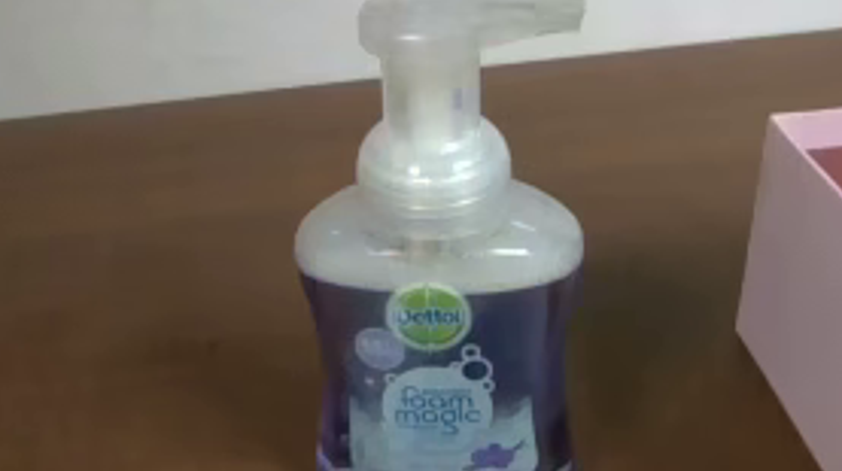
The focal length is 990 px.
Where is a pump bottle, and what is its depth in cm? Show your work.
Pixel: (439, 271)
Edge pixels: (296, 252), (582, 252)
Span in the image = 582 - 296 = 286 px
Actual span ~ 7.9 cm
Distance = focal length * actual span / span in the image = 990 * 7.9 / 286 = 27.3 cm
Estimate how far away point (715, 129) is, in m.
0.53
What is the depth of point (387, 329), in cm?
27.7
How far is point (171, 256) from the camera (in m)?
0.47
